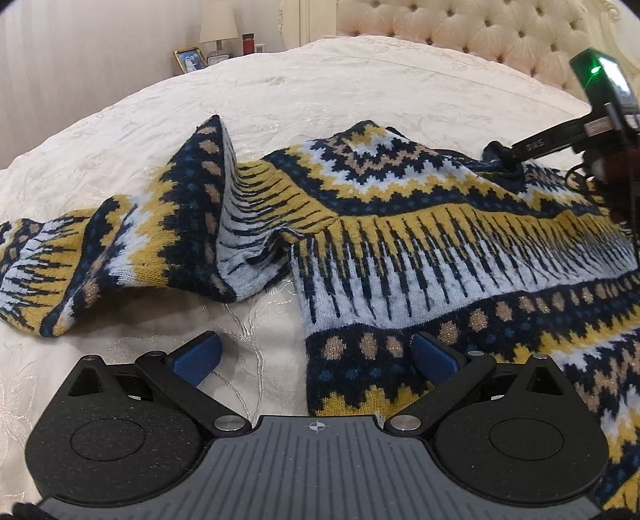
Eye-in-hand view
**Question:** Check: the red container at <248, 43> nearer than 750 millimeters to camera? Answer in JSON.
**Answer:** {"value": false}

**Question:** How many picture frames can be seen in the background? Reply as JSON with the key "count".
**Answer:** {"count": 1}

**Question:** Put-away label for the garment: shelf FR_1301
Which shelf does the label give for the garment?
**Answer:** The label gives shelf FR_1301 for the garment.

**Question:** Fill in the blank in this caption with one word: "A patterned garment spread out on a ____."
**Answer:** Bed

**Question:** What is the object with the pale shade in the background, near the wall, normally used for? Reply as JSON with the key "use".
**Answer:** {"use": "lighting a room"}

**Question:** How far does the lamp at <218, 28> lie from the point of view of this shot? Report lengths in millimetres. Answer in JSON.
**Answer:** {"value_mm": 1047}

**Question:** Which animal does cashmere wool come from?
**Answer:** A goat

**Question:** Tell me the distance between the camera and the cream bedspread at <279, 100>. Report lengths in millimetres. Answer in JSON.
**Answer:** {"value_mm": 367}

